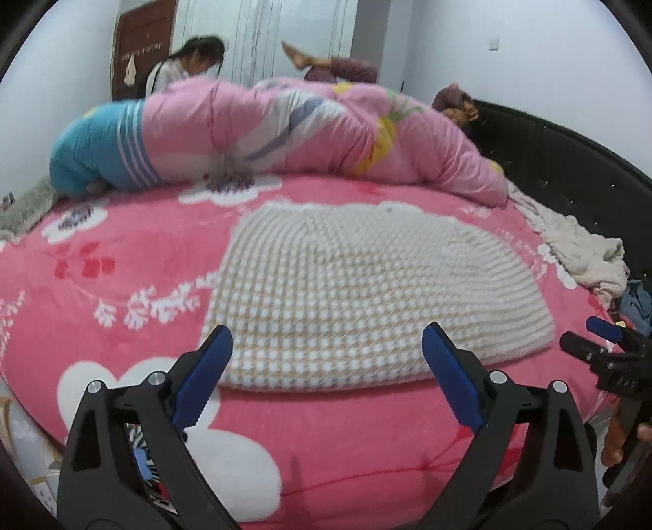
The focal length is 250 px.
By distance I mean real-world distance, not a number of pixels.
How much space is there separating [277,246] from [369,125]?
452 mm

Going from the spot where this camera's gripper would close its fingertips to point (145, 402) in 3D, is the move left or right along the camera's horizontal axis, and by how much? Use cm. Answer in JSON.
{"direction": "left", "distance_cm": 5.6}

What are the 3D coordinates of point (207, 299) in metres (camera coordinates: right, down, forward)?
(-0.138, 0.047, 0.263)

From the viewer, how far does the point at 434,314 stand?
0.232 m

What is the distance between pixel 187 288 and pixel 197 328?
0.219 ft

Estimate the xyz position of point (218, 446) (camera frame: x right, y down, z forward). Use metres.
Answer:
(-0.086, 0.147, 0.142)

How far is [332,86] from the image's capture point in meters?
0.600

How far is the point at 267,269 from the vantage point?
265 mm

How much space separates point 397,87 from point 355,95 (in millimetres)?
2448

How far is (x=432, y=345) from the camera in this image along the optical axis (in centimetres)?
10.3

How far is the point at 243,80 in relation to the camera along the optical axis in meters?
1.675

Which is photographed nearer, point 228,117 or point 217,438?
point 217,438

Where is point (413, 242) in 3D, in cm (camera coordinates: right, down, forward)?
(11.0, -2.2, 31.0)

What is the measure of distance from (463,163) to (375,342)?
2.141ft

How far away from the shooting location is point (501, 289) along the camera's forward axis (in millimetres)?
286

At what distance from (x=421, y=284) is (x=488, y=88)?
1506 millimetres

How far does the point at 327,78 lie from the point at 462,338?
52.24 inches

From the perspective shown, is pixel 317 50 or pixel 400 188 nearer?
pixel 400 188

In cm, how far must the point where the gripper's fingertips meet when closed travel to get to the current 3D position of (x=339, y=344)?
9.3

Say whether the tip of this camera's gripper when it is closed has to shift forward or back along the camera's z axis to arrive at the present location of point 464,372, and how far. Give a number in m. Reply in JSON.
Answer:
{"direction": "back", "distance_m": 0.057}

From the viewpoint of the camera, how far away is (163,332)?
21.6 centimetres

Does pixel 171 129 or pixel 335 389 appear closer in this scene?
pixel 335 389

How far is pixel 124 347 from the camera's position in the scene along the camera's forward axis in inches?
7.31

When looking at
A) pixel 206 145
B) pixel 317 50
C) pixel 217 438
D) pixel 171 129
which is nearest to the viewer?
pixel 217 438

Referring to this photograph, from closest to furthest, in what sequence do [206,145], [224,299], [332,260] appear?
[224,299]
[332,260]
[206,145]

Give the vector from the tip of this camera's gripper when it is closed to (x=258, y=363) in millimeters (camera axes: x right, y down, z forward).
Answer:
(-57, 51, 60)

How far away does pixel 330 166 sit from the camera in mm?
643
